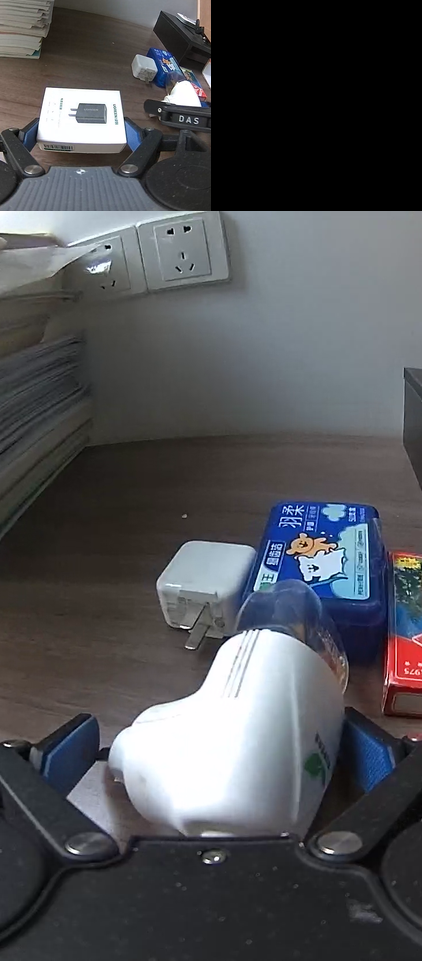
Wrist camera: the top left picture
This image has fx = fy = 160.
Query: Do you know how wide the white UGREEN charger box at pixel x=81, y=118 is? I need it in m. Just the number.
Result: 0.072
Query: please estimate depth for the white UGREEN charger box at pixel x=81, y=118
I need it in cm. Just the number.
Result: 13.3
